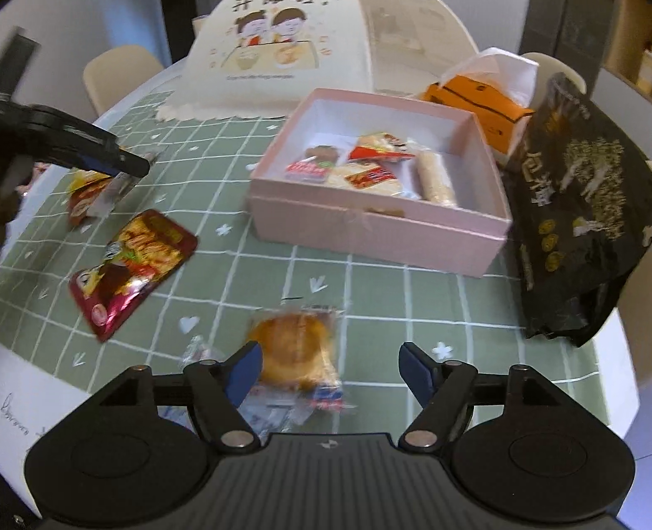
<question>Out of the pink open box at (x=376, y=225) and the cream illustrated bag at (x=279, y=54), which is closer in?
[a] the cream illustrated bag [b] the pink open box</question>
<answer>b</answer>
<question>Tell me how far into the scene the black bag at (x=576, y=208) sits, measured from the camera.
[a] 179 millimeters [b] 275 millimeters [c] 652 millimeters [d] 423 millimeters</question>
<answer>a</answer>
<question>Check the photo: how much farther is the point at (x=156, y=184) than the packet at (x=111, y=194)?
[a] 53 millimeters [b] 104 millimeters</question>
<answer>b</answer>
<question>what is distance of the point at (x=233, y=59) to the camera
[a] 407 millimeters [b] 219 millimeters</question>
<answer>a</answer>
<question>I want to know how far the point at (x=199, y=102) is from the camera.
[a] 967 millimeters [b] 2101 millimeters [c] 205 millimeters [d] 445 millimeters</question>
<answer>d</answer>
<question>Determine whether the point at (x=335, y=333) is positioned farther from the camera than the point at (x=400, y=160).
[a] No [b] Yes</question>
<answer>a</answer>
